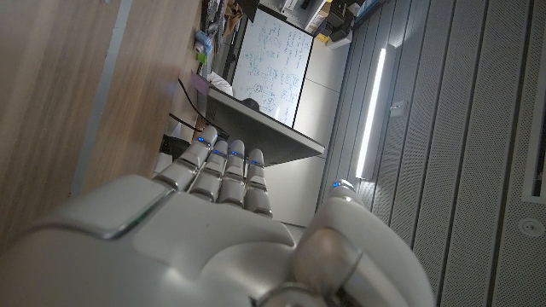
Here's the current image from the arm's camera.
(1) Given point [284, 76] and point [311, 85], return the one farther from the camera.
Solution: point [311, 85]
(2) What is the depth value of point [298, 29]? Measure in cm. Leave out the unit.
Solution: 206
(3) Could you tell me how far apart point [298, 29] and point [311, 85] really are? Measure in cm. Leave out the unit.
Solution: 66
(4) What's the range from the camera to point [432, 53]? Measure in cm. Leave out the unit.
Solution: 149
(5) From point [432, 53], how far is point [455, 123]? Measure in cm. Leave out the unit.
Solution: 61
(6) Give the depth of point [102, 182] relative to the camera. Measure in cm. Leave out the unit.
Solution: 25
